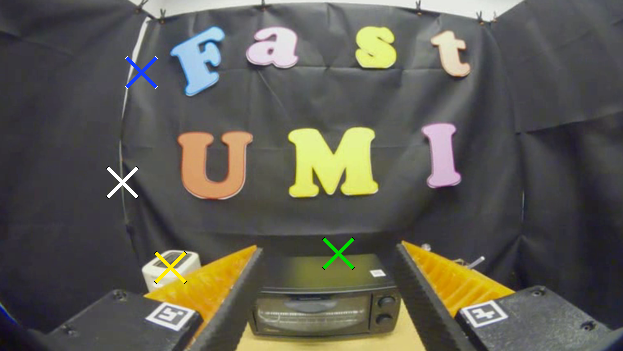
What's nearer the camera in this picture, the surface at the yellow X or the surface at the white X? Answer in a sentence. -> In the comparison between the surface at the yellow X and the surface at the white X, the closer to the camera is the surface at the yellow X.
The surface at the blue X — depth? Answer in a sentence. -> From the viewpoint of this photo, the surface at the blue X is 0.982 m away.
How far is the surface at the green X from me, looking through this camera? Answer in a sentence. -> The camera is separated from the surface at the green X by 0.955 m.
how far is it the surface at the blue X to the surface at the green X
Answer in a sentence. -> The real-world distance between the surface at the blue X and the surface at the green X is approximately 1.249 m.
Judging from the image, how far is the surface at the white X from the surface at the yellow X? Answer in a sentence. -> A straight line from the surface at the white X to the surface at the yellow X would be 0.593 m long.
